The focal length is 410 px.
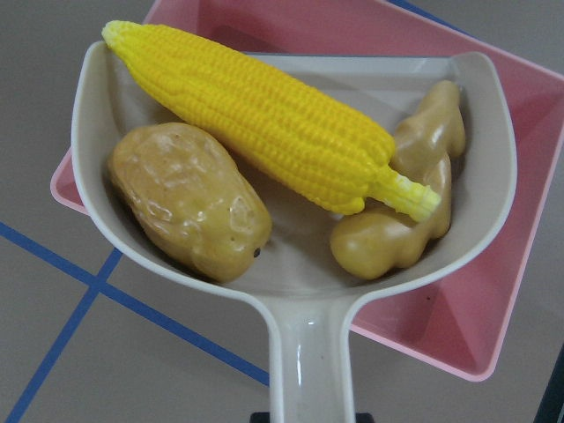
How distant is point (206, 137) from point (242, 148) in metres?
0.018

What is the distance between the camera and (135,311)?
0.352 meters

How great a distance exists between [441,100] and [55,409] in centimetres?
36.8

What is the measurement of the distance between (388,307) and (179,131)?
0.248 metres

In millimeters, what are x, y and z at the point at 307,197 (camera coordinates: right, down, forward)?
(12, -8, 198)

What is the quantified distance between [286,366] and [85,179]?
4.45 inches

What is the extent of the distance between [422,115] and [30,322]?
34.7cm

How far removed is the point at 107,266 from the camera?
1.175ft

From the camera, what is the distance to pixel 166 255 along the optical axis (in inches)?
7.01

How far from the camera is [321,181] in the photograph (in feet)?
0.613

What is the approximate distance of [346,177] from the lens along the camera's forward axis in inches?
7.18

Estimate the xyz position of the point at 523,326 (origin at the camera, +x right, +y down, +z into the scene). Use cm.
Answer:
(21.5, 10.1, 36.5)

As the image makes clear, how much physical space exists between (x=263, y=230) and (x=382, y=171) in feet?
0.197

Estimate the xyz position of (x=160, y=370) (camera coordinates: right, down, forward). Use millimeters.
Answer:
(-102, 131, 344)

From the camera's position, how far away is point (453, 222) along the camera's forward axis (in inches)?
8.08

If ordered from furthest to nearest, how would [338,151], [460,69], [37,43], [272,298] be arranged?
[37,43] → [460,69] → [338,151] → [272,298]

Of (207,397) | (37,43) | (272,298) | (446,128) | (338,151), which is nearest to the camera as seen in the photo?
(272,298)

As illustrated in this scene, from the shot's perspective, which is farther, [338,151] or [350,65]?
[350,65]

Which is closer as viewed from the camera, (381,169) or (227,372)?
(381,169)

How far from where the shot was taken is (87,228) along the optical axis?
365mm

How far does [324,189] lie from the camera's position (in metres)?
0.189

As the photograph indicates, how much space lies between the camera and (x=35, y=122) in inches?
14.98
